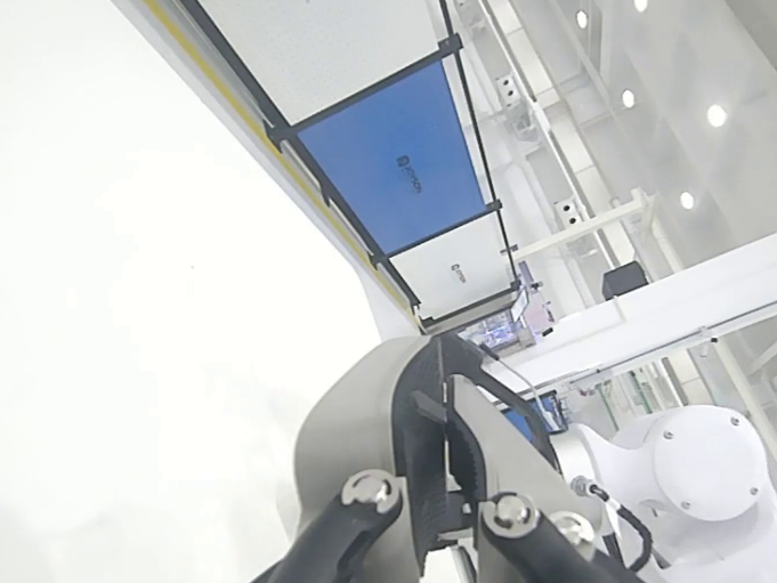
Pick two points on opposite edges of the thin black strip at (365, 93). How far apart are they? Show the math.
Real size ≈ 70.4 cm
Opposite edges: (299, 132), (459, 40)
Apparent size = sqrt((459 - 299)^2 + (132 - 40)^2) = 185 px
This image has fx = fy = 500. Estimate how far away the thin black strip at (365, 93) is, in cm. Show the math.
Depth = focal length * real size / apparent size = 500 * 70.4 / 185 = 190.3 cm
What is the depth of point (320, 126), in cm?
203.2
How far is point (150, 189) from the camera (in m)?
0.325
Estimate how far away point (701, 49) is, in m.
3.754
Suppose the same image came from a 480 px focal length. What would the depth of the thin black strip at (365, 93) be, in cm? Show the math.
Depth = focal length * real size / apparent size = 480 * 70.4 / 185 = 182.7 cm
